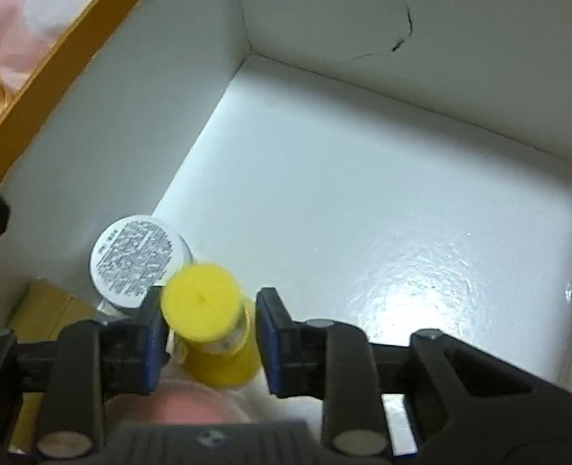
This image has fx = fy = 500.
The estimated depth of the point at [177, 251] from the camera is 0.188m.
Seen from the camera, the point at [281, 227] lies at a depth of 0.231m.
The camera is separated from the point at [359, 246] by 0.229m.
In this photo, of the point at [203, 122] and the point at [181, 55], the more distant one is the point at [203, 122].
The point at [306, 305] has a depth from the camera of 0.219m.
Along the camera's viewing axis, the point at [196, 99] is 0.230m out.
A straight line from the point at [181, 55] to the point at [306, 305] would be 0.120m long.
